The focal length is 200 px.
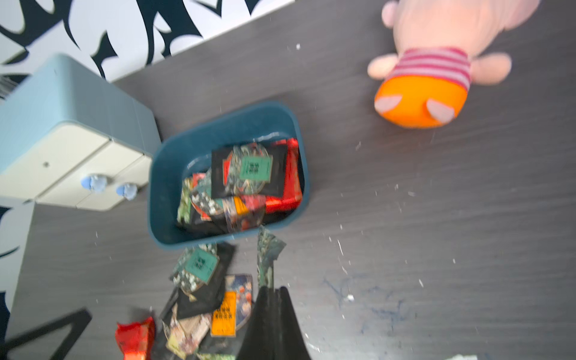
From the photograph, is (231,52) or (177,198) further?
(231,52)

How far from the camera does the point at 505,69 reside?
199mm

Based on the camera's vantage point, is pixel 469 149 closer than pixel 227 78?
Yes

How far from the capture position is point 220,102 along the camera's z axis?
403 mm

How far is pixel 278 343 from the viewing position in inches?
2.60

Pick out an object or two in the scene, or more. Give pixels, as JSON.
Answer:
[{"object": "green-labelled tea bag", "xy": [267, 252]}]

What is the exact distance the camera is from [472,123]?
0.25 m

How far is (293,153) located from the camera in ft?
0.98

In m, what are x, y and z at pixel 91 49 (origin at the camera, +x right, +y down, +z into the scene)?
(-0.443, -0.290, 0.475)

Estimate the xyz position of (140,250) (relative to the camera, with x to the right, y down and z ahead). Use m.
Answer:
(-0.260, 0.122, 0.379)

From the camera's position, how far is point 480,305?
21.2 centimetres

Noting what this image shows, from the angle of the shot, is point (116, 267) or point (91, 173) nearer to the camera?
point (91, 173)

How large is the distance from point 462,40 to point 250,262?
36.0 cm

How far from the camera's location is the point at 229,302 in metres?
0.29

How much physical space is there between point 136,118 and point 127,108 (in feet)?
0.07

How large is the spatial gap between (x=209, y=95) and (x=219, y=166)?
0.619ft

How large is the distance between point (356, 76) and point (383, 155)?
129 mm

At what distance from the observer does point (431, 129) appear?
10.47 inches
